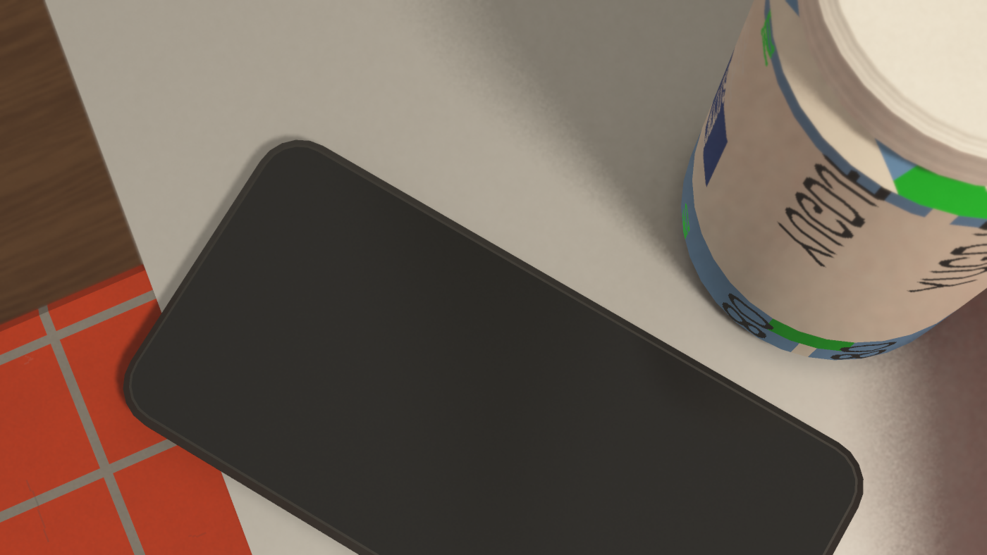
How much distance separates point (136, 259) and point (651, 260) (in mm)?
687

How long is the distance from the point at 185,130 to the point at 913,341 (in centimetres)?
16.0

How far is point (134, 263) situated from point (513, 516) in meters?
0.698

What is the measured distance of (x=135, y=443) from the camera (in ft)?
1.152

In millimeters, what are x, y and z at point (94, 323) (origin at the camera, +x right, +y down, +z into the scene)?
(-83, 10, 357)

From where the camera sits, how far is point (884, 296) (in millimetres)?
289

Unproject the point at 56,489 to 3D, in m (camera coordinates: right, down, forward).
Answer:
(-0.089, 0.043, 0.349)

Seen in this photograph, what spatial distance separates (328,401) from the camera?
0.344 m

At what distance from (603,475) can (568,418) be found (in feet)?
0.044

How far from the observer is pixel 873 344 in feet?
1.092

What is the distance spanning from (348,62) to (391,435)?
0.083m

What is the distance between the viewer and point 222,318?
0.348 meters

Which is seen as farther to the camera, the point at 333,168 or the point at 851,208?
the point at 333,168

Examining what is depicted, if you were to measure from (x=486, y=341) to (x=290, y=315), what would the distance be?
40 mm

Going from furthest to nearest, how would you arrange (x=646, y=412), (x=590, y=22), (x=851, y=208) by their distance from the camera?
(x=590, y=22), (x=646, y=412), (x=851, y=208)

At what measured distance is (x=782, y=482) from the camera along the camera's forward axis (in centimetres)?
34.1

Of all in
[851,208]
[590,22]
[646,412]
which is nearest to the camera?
[851,208]

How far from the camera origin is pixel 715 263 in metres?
0.333

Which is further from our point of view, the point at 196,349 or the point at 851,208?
the point at 196,349

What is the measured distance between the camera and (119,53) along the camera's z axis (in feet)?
1.211

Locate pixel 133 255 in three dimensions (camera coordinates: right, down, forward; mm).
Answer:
(-211, -13, 1002)

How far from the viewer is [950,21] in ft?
0.728
